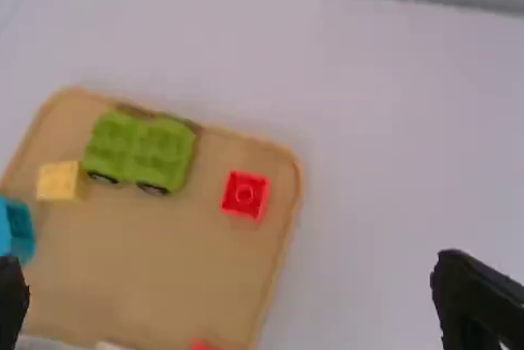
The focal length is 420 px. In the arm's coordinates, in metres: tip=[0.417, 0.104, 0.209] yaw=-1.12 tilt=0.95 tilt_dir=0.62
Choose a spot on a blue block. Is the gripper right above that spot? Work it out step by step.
Blue block: at (9, 227)
Spot straight below the gripper: (305, 318)
Gap right in the image ≈ -0.240 m
Gap up in the image ≈ 0.072 m
Image right, in the arm's axes = (cos(yaw), sin(yaw)) = (cos(-1.12), sin(-1.12)) = (0.436, -0.900)
Image up, in the arm's axes = (-sin(yaw), cos(yaw)) = (0.900, 0.436)
Move = gap right × image right + gap up × image up = -0.240 × (0.436, -0.900) + 0.072 × (0.900, 0.436) = (-0.040, 0.247) m
New position = tip + move = (0.417, 0.104) + (-0.040, 0.247) = (0.377, 0.351) m
Distance to move = √((-0.040)² + 0.247²) = 0.250 m
Lined up (within 0.02 m)? 0.250 ≥ 0.02, so no
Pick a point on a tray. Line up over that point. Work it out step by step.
Tray: at (166, 259)
Spot straight below the gripper: (305, 318)
Gap right in the image ≈ -0.107 m
Gap up in the image ≈ 0.045 m
Image right, in the arm's axes = (cos(yaw), sin(yaw)) = (cos(-1.12), sin(-1.12)) = (0.436, -0.900)
Image up, in the arm's axes = (-sin(yaw), cos(yaw)) = (0.900, 0.436)
Move = gap right × image right + gap up × image up = -0.107 × (0.436, -0.900) + 0.045 × (0.900, 0.436) = (-0.006, 0.116) m
New position = tip + move = (0.417, 0.104) + (-0.006, 0.116) = (0.411, 0.220) m
Distance to move = √((-0.006)² + 0.116²) = 0.116 m
Lined up already (within 0.02 m)? 0.116 ≥ 0.02, so no
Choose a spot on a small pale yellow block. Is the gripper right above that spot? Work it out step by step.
Small pale yellow block: at (59, 180)
Spot straight below the gripper: (305, 318)
Gap right in the image ≈ -0.203 m
Gap up in the image ≈ 0.111 m
Image right, in the arm's axes = (cos(yaw), sin(yaw)) = (cos(-1.12), sin(-1.12)) = (0.436, -0.900)
Image up, in the arm's axes = (-sin(yaw), cos(yaw)) = (0.900, 0.436)
Move = gap right × image right + gap up × image up = -0.203 × (0.436, -0.900) + 0.111 × (0.900, 0.436) = (0.011, 0.231) m
New position = tip + move = (0.417, 0.104) + (0.011, 0.231) = (0.428, 0.335) m
Distance to move = √(0.011² + 0.231²) = 0.231 m
Lined up (within 0.02 m)? 0.231 ≥ 0.02, so no
